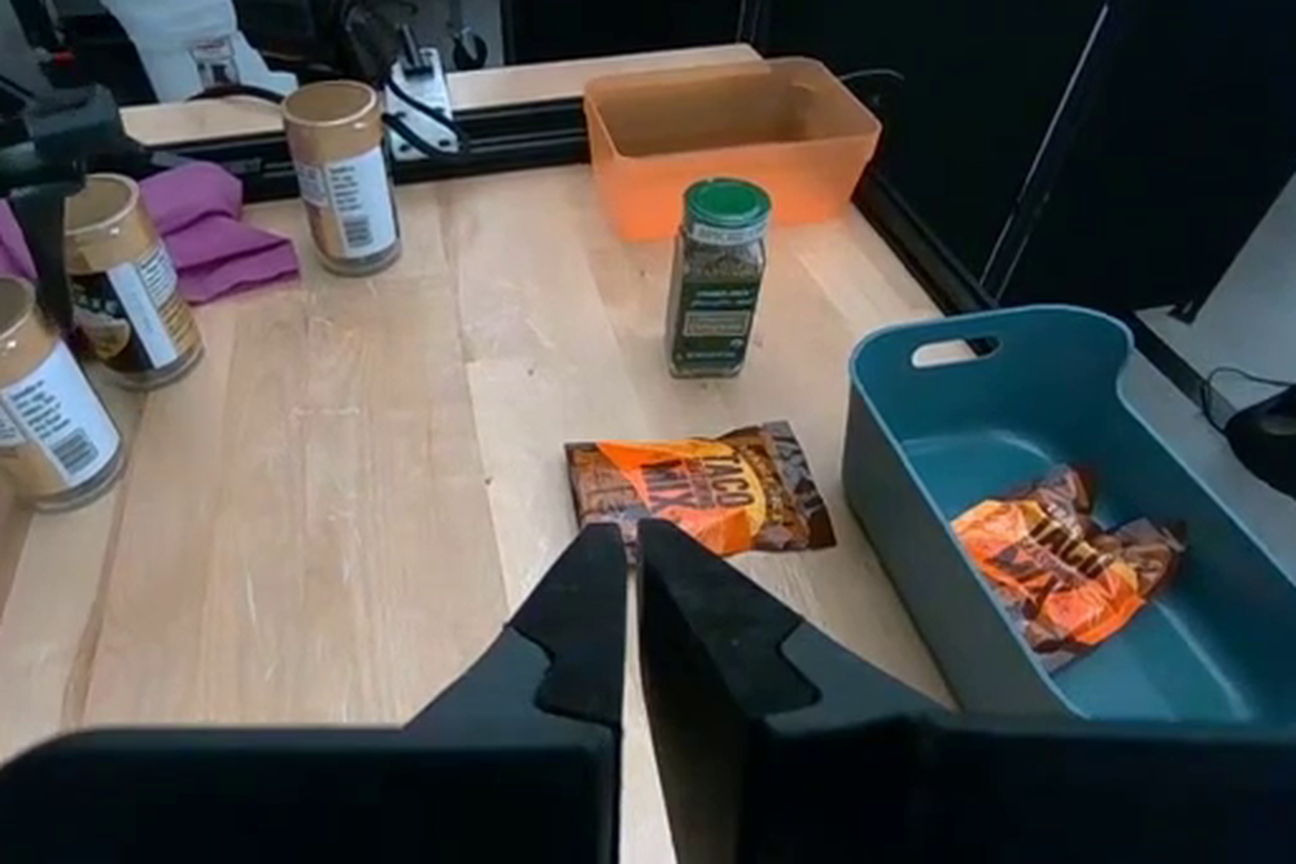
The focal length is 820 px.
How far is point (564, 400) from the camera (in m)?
0.468
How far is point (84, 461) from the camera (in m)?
0.403
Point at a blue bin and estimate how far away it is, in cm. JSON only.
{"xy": [920, 501], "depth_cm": 32.3}
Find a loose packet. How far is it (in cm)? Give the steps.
Position in the image: (706, 491)
Opposite edges: (574, 508), (815, 484)
Span in the image = sqrt((815 - 574)**2 + (508 - 484)**2) = 242 px
Physical span ~ 12.5 cm
Depth = focal length * physical span / span in the image = 820 * 12.5 / 242 = 42.4 cm
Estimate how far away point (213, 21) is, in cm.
188.2
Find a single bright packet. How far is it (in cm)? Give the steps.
Position in the image: (1059, 574)
Opposite edges: (1034, 485), (1128, 622)
Span in the image = sqrt((1128 - 1034)**2 + (622 - 485)**2) = 166 px
Physical span ~ 7.1 cm
Depth = focal length * physical span / span in the image = 820 * 7.1 / 166 = 35.1 cm
